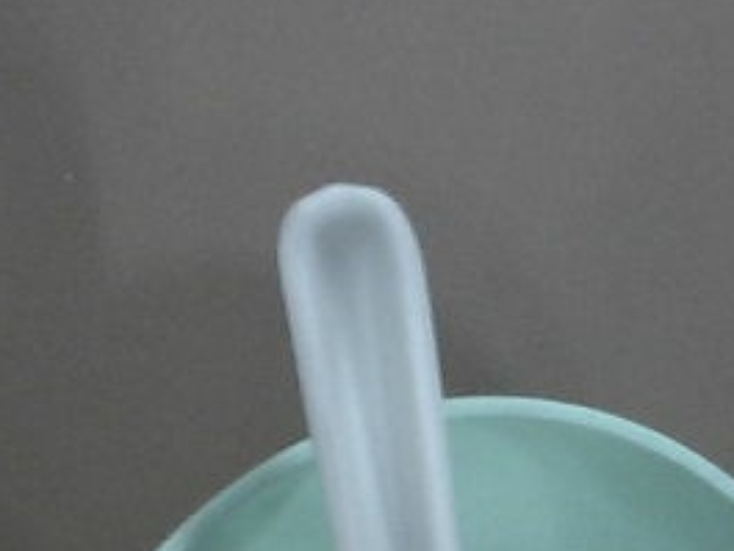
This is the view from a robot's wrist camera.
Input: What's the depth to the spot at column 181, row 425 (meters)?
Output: 0.224 m
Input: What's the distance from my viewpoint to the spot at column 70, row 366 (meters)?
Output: 0.219 m
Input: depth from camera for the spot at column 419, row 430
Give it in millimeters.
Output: 210 mm
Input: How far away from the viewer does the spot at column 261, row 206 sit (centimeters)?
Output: 23.3 cm
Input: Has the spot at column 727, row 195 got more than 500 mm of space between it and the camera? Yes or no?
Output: no
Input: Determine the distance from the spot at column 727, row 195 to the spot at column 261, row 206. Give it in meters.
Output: 0.098 m
